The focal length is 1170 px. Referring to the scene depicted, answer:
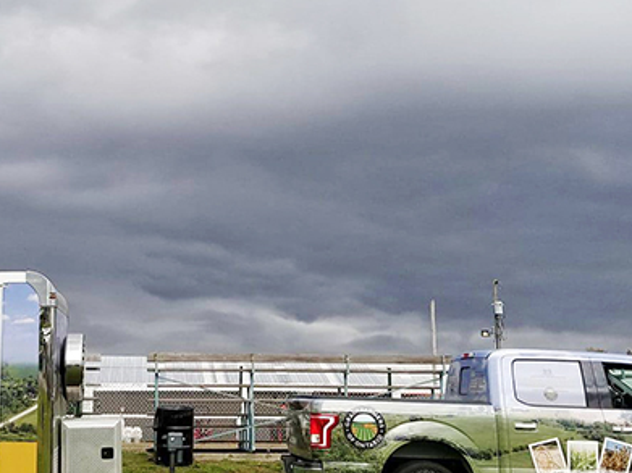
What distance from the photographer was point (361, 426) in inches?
500

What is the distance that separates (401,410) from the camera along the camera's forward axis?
12843 millimetres

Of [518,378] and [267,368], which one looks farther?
[267,368]

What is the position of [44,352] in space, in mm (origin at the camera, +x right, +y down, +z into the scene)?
(-2836, 1222, 12064)

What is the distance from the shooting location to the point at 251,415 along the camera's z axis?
21761 mm

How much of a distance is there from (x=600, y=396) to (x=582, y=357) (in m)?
0.45

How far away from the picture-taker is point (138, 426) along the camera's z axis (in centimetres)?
2254

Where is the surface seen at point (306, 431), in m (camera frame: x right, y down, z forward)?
(-0.12, 2.12, 12.82)

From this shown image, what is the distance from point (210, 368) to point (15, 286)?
35.5 feet

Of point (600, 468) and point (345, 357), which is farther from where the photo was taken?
point (345, 357)

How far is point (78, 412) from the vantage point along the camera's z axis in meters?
13.8

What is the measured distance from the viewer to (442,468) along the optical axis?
12825mm

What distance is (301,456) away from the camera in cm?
1294

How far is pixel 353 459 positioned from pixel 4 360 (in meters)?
3.83

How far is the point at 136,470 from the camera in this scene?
1879cm

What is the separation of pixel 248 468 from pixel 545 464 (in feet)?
26.1

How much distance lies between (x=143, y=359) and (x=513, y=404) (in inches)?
487

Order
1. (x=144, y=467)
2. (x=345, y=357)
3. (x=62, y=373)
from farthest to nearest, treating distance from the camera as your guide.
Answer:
(x=345, y=357) > (x=144, y=467) > (x=62, y=373)

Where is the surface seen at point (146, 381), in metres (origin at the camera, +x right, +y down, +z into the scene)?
(-3.40, 2.92, 23.31)

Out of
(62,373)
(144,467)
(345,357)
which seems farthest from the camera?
(345,357)

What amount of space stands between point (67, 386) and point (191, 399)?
10.1m

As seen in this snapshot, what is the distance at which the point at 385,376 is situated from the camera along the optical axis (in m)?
25.9

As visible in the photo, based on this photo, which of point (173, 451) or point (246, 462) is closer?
point (173, 451)
